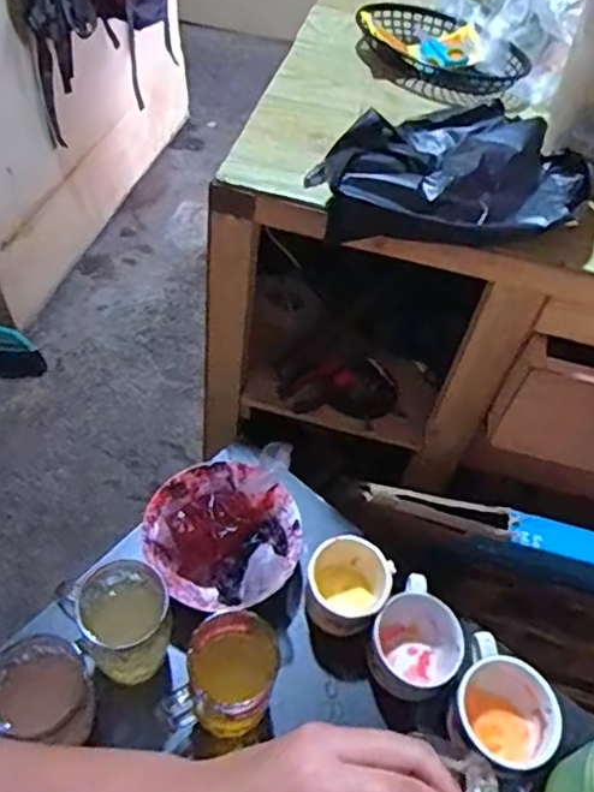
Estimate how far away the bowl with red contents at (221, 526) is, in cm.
70.5
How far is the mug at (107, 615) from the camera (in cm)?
62.1
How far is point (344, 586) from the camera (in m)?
0.66
